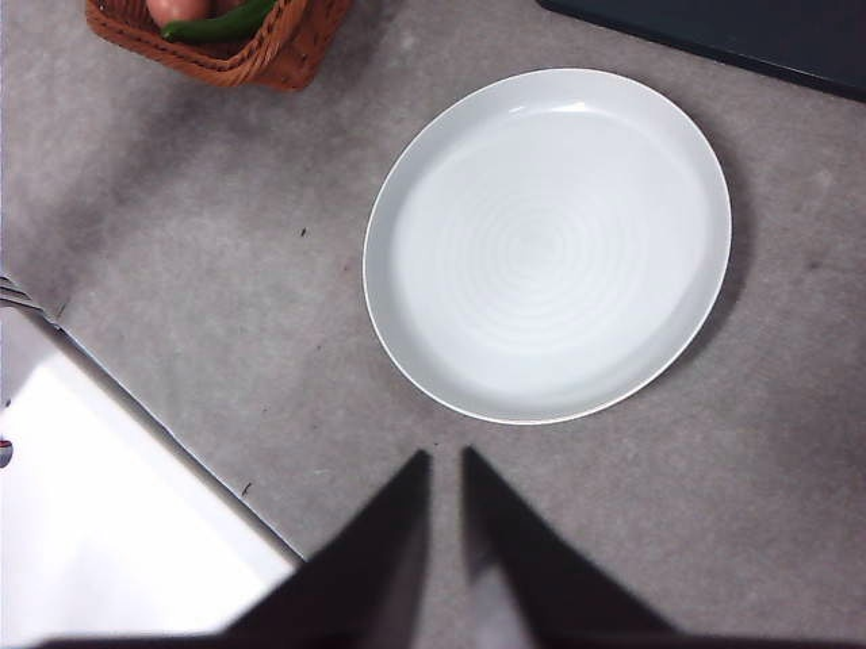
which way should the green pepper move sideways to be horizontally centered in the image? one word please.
right
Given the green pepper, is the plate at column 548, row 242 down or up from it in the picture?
down
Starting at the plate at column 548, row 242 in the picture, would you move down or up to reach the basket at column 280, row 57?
up
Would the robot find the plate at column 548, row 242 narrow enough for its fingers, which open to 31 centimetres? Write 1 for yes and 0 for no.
1
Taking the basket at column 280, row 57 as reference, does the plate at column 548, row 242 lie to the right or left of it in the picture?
right
